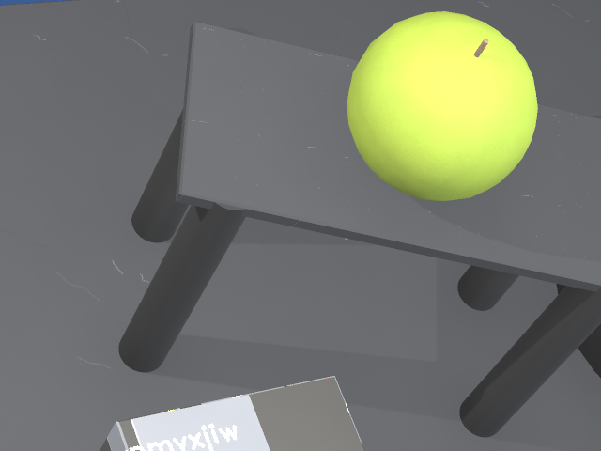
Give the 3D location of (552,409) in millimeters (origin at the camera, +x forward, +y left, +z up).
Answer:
(991, -136, -99)

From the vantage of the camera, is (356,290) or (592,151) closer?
(592,151)

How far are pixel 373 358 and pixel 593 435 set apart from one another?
128mm

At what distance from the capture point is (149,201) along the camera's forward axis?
3.084 feet

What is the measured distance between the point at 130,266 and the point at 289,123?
161 mm

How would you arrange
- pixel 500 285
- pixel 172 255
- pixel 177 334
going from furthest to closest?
pixel 500 285 > pixel 177 334 > pixel 172 255

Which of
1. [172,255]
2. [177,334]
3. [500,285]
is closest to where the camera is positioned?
[172,255]

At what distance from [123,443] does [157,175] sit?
0.24m

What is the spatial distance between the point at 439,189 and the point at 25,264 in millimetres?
245

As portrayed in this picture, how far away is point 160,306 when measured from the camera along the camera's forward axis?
871 mm

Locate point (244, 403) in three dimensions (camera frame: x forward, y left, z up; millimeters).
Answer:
(737, 22, -71)

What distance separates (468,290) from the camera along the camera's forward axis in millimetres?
1003

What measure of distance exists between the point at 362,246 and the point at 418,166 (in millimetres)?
225

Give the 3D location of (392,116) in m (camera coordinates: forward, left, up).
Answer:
(0.780, -0.039, 0.046)

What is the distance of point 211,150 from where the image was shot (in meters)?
0.81

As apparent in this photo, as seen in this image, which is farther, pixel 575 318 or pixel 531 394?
pixel 531 394

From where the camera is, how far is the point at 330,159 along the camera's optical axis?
2.717 ft

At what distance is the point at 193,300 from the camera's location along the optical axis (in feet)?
2.84

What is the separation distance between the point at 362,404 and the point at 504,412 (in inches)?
2.90

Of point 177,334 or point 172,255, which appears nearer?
point 172,255

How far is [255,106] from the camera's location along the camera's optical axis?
830 millimetres

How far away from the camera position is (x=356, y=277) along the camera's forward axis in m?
0.99

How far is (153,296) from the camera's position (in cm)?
87.1
